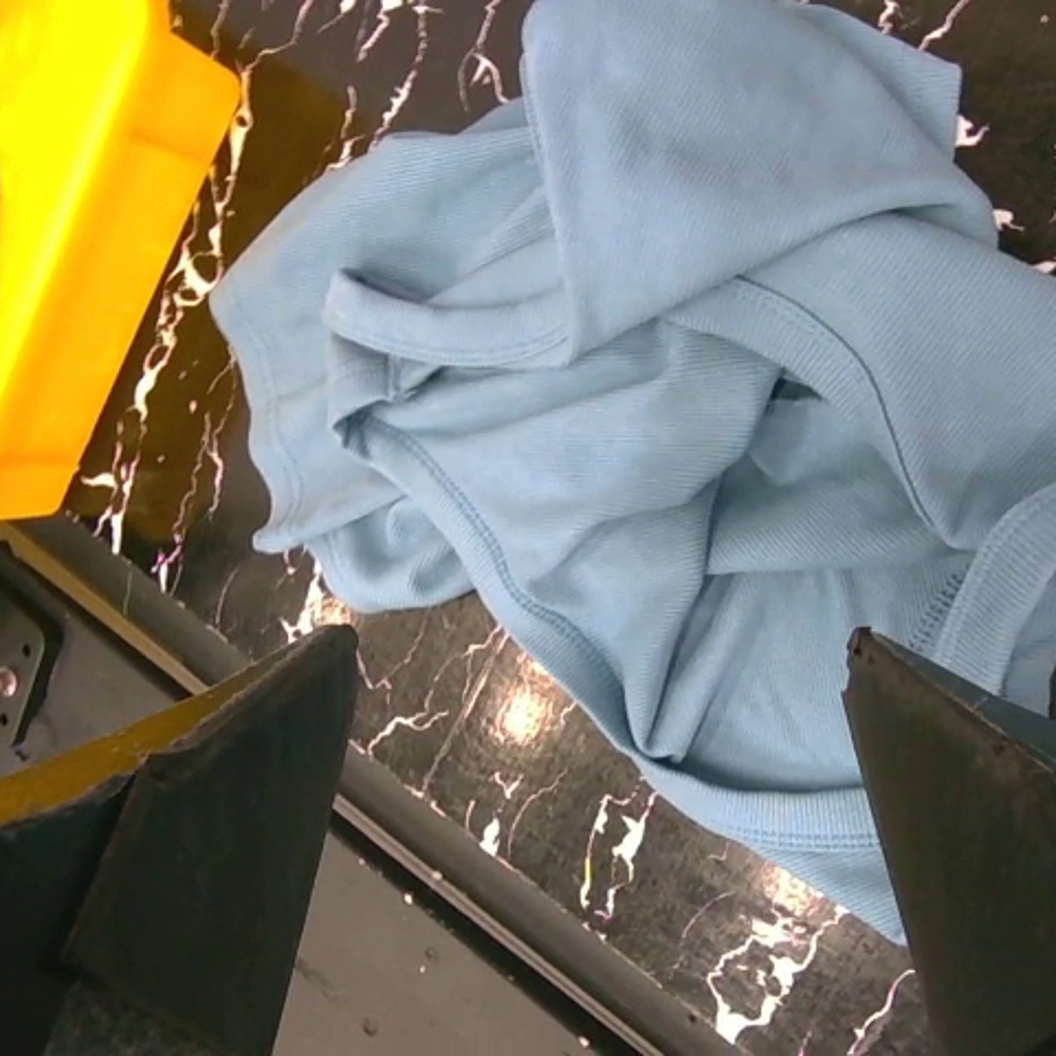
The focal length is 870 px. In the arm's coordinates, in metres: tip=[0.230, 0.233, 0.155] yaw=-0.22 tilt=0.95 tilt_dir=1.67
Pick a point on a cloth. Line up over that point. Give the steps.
Cloth: pixel (672, 361)
Where the gripper would land: (769, 602)
Error right in the image ≈ -0.018 m
Error up in the image ≈ 0.070 m
Image right, in the arm's axes = (cos(yaw), sin(yaw)) = (cos(-0.22), sin(-0.22)) = (0.976, -0.218)
Image up, in the arm's axes = (-sin(yaw), cos(yaw)) = (0.218, 0.976)
Move = error right × image right + error up × image up = -0.018 × (0.976, -0.218) + 0.070 × (0.218, 0.976) = (-0.002, 0.072) m
New position = tip + move = (0.230, 0.233) + (-0.002, 0.072) = (0.228, 0.305) m
Distance to move = √((-0.002)² + 0.072²) = 0.072 m
Lined up before the move (within 0.02 m)? 0.072 ≥ 0.02, so no
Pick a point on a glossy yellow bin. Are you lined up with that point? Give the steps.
Glossy yellow bin: pixel (104, 111)
Where the gripper would land: (769, 602)
Error right in the image ≈ -0.222 m
Error up in the image ≈ 0.176 m
Image right, in the arm's axes = (cos(yaw), sin(yaw)) = (cos(-0.22), sin(-0.22)) = (0.976, -0.218)
Image up, in the arm's axes = (-sin(yaw), cos(yaw)) = (0.218, 0.976)
Move = error right × image right + error up × image up = -0.222 × (0.976, -0.218) + 0.176 × (0.218, 0.976) = (-0.178, 0.220) m
New position = tip + move = (0.230, 0.233) + (-0.178, 0.220) = (0.052, 0.453) m
Distance to move = √((-0.178)² + 0.220²) = 0.283 m
Lined up (within 0.02 m)? 0.283 ≥ 0.02, so no
